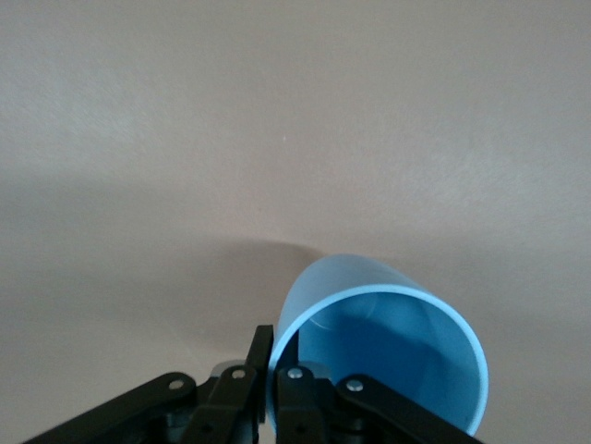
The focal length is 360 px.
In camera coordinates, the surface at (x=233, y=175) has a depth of 24.6 centimetres.
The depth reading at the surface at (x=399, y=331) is 20.1 centimetres.
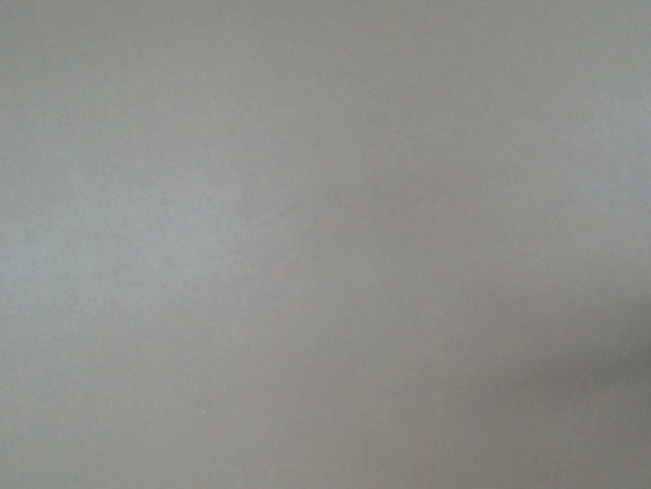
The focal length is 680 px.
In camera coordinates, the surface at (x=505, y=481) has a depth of 61.5 centimetres.
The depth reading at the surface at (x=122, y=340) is 64.0 centimetres.
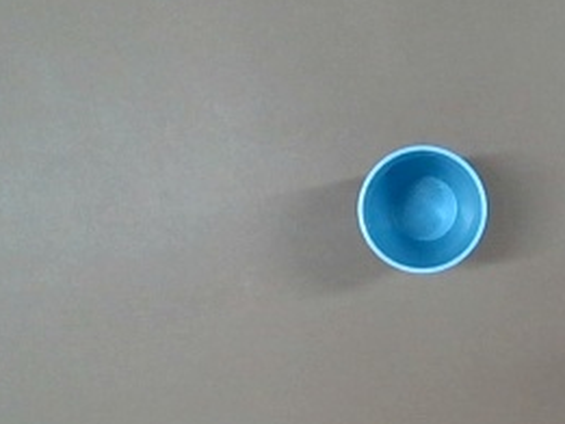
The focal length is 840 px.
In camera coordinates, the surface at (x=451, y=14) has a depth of 60.5 centimetres.
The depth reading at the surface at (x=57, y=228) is 65.1 centimetres.
